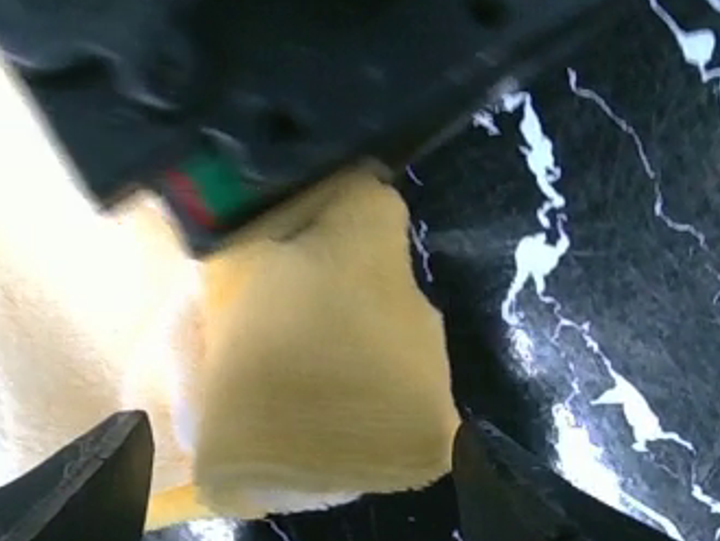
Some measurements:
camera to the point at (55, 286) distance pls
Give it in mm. about 189 mm
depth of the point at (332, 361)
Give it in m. about 0.148 m
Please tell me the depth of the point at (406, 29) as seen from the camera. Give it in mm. about 71 mm
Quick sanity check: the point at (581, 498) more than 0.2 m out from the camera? no
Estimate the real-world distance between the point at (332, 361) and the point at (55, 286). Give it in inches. about 3.0 in
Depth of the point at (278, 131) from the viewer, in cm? about 6.9 cm
